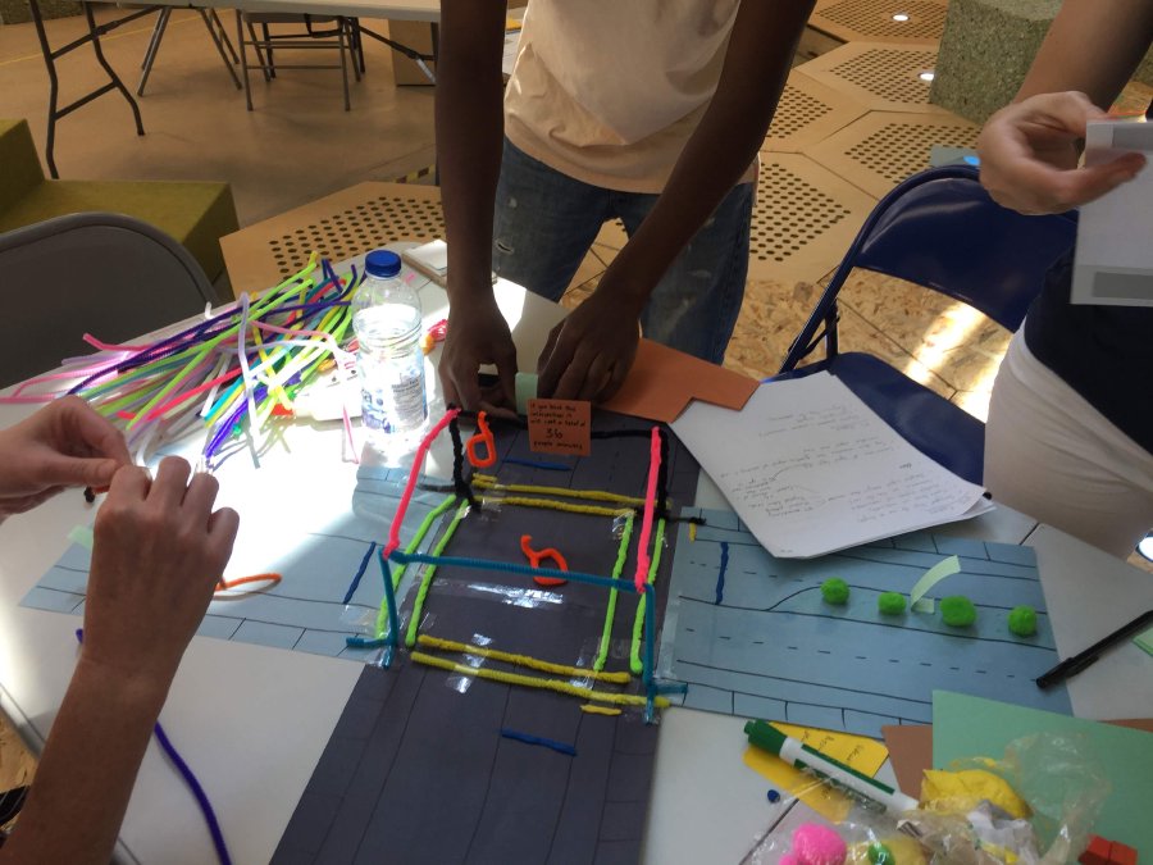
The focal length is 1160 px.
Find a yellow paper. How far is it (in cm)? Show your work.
Pixel: (810, 784)
Endpoints: (744, 764), (887, 759)
Span in pixels = √((887 - 744)² + (764 - 759)²) = 143 px
Real span ≈ 9.5 cm
Depth = focal length · real span / span in pixels = 1160 · 9.5 / 143 = 77.1 cm
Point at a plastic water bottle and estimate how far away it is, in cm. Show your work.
Pixel: (388, 355)
Endpoints: (381, 250), (396, 455)
Span in pixels = √((396 - 381)² + (455 - 250)²) = 206 px
Real span ≈ 18.2 cm
Depth = focal length · real span / span in pixels = 1160 · 18.2 / 206 = 102.5 cm
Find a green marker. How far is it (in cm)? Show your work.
Pixel: (828, 768)
Endpoints: (744, 727), (915, 809)
Span in pixels = √((915 - 744)² + (809 - 727)²) = 190 px
Real span ≈ 12.3 cm
Depth = focal length · real span / span in pixels = 1160 · 12.3 / 190 = 75.1 cm
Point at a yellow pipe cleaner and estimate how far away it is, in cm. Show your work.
Pixel: (537, 683)
Endpoints: (409, 655), (665, 706)
Span in pixels = √((665 - 409)² + (706 - 655)²) = 261 px
Real span ≈ 18.3 cm
Depth = focal length · real span / span in pixels = 1160 · 18.3 / 261 = 81.3 cm
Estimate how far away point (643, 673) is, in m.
0.815
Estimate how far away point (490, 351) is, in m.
1.054
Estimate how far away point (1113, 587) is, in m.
0.873
